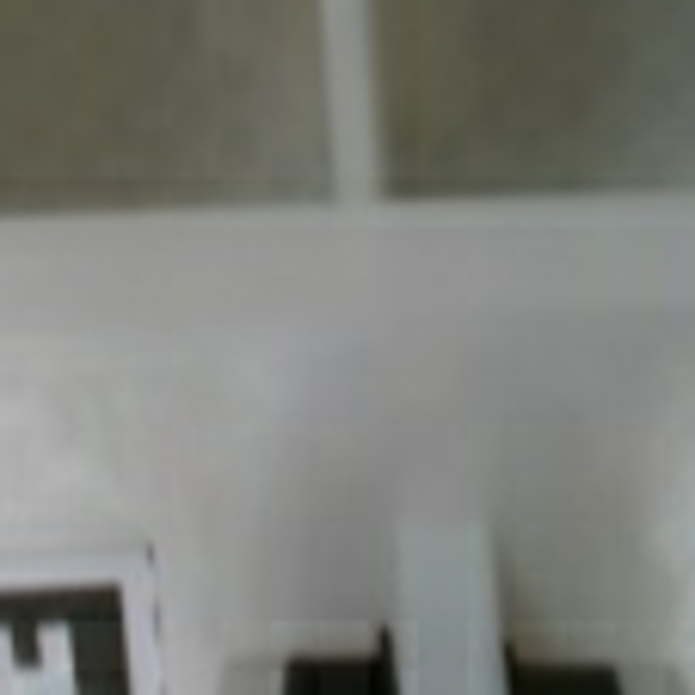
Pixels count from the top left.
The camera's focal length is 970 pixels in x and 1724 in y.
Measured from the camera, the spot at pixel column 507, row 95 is 12.5cm away.
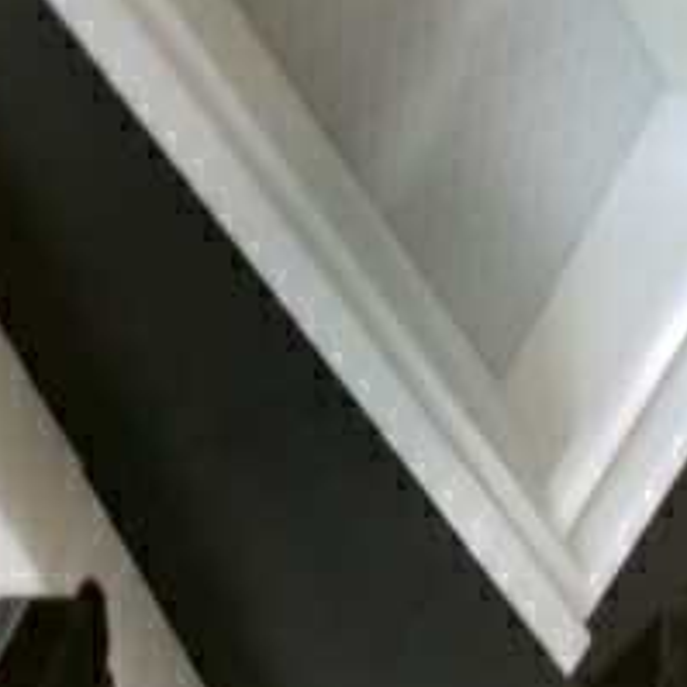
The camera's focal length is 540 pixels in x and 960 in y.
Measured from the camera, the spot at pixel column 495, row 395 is 15.0cm away.
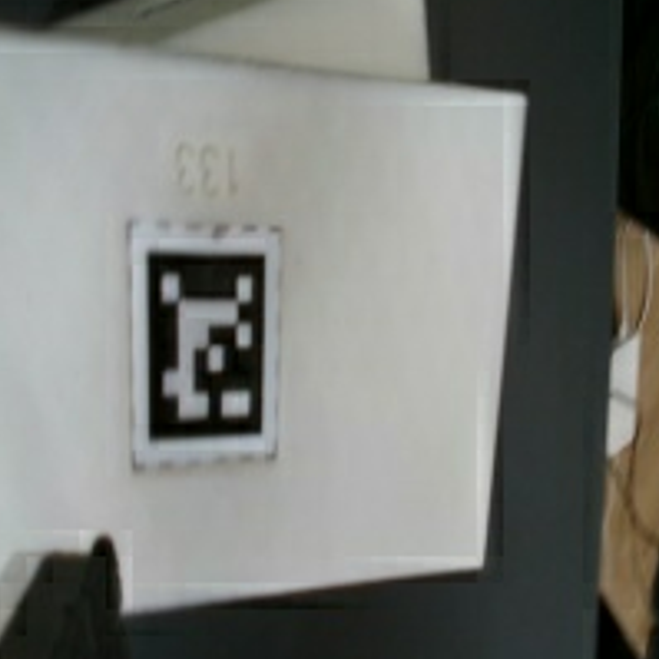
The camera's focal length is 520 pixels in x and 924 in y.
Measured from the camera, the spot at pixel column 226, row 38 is 11.5cm away.
